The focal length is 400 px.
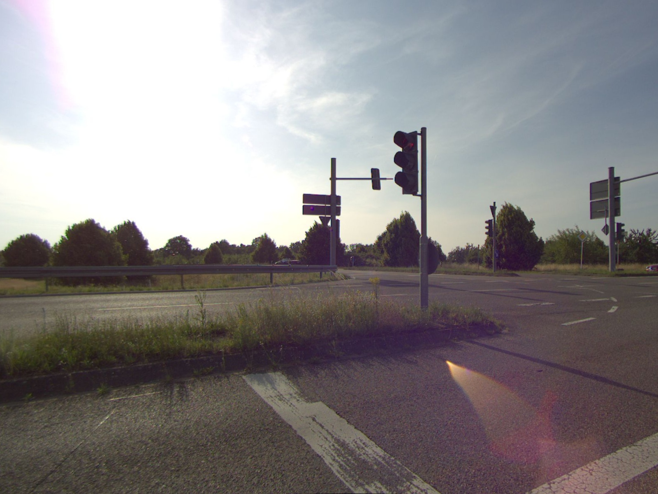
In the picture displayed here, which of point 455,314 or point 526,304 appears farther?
point 526,304

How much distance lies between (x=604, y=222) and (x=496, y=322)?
26.3m

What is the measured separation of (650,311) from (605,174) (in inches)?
884

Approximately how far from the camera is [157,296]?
11.6 metres

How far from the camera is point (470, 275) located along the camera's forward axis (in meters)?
22.7

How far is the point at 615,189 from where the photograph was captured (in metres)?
27.5

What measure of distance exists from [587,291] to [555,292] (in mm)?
1648

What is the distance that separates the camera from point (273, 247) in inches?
3073

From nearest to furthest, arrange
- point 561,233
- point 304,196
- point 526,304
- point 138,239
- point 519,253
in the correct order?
point 526,304 < point 304,196 < point 519,253 < point 138,239 < point 561,233

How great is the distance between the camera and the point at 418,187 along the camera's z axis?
25.1ft

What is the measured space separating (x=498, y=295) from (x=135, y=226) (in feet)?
181

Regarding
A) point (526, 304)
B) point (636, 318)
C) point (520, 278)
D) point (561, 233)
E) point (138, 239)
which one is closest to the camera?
point (636, 318)

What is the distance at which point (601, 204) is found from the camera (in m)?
28.3

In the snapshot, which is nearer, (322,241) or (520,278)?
(520,278)

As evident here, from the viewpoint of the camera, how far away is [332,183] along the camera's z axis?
26.0m

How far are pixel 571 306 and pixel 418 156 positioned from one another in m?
6.00

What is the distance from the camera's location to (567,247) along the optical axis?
6008cm

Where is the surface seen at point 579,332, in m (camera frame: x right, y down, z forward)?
(4.60, 1.49, 7.15)

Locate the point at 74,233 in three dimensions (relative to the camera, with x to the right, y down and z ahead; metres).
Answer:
(-23.14, -1.21, 38.47)

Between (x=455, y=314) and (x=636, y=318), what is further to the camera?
(x=636, y=318)

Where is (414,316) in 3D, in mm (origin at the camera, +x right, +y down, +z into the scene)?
(1479, 1156, 6906)

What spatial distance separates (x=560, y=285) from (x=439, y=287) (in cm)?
550

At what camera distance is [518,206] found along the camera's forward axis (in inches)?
1806
